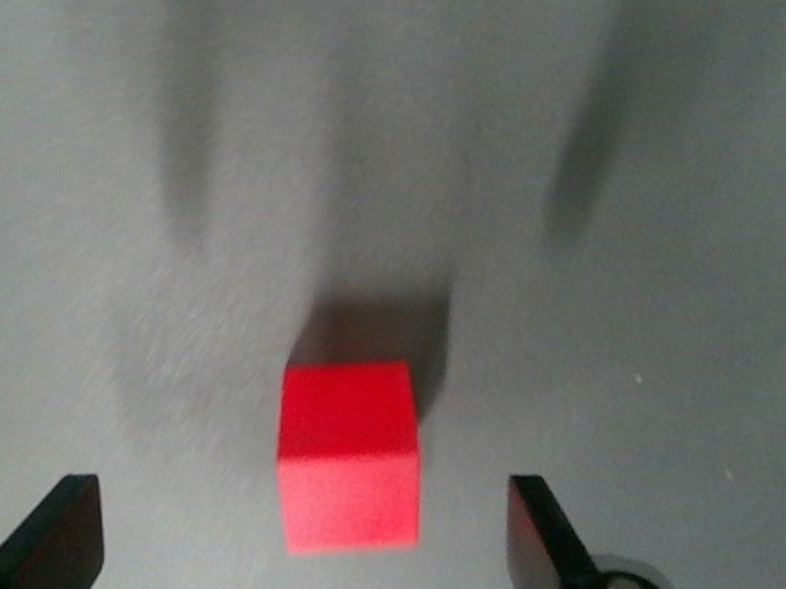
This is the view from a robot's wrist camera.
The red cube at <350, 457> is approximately 3.4 centimetres in width.
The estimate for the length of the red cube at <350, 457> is 4.8 centimetres.
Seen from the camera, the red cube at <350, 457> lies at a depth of 16.4 centimetres.
